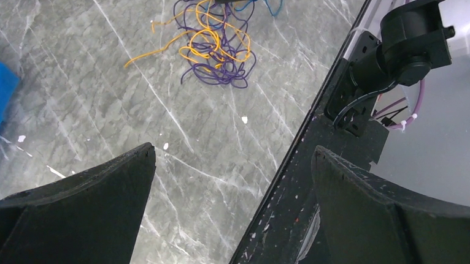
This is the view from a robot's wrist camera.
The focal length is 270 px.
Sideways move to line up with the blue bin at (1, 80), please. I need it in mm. Left by 213 mm.
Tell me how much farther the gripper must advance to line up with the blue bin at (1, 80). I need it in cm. 9.2 cm.
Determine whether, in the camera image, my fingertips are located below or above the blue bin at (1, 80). Below.
